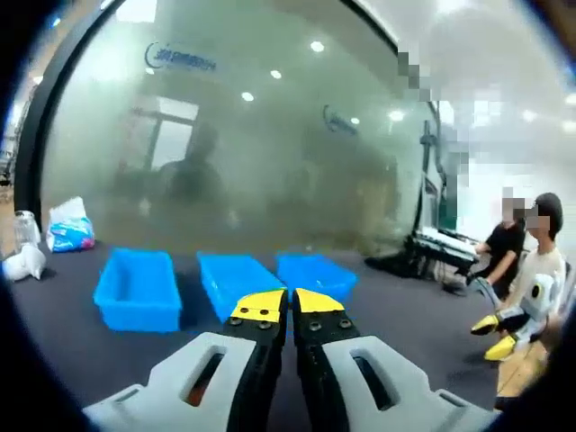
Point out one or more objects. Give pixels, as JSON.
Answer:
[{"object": "bench", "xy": [54, 342]}]

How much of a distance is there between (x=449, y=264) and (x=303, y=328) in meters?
0.725

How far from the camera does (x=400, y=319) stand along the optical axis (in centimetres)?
29.6

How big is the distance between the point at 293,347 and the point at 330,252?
585 mm

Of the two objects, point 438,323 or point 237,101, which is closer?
point 438,323

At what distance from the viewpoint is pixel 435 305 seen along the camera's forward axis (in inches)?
13.60

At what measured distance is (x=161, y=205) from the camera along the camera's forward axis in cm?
40.3

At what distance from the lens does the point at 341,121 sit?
0.699 metres

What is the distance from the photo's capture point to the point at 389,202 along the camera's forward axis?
3.328ft

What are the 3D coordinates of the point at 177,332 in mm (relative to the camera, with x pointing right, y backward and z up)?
(-154, -178, -164)

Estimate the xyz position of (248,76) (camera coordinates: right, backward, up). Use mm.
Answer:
(-136, -463, 396)

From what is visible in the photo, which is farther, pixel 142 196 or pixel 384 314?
pixel 142 196

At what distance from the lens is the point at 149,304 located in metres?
0.154

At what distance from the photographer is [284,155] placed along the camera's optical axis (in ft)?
1.920

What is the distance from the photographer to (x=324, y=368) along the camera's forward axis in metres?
0.045

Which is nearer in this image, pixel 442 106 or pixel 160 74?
pixel 160 74

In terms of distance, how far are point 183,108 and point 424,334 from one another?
0.742m

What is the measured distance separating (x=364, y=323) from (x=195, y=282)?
335 mm
